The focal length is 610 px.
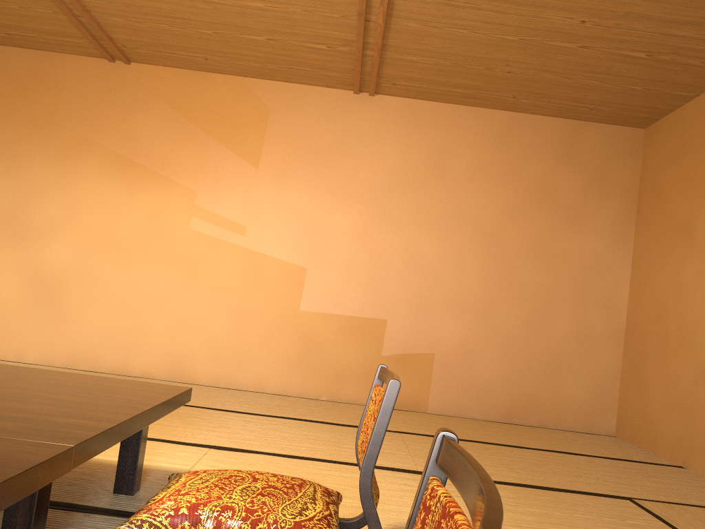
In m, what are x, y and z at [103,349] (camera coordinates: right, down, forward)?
(-1.96, 0.57, 4.81)

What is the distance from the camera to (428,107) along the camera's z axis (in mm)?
4978

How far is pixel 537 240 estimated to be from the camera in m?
4.93

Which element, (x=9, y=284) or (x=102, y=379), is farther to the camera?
(x=9, y=284)

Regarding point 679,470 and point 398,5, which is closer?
point 398,5

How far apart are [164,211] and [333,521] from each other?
371 cm

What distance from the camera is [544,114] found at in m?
4.96

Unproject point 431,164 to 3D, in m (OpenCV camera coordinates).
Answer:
(0.64, -0.91, 4.95)

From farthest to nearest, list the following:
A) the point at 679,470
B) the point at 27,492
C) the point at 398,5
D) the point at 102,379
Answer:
the point at 679,470, the point at 398,5, the point at 102,379, the point at 27,492

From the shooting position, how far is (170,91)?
4.95 metres

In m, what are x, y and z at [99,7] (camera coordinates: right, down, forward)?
(-1.68, -1.78, 4.05)

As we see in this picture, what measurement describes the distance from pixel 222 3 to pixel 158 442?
8.64ft

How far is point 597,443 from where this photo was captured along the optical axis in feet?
14.5

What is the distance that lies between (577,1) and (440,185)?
1895mm

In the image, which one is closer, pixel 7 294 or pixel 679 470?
pixel 679 470

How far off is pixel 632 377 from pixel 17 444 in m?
4.48

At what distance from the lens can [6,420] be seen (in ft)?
4.58

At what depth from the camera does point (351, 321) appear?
4.86m

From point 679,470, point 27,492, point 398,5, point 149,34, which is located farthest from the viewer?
point 149,34

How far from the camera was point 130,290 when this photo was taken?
484 centimetres

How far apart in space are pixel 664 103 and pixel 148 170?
3956mm

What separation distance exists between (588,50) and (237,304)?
10.1 ft

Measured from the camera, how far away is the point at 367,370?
191 inches
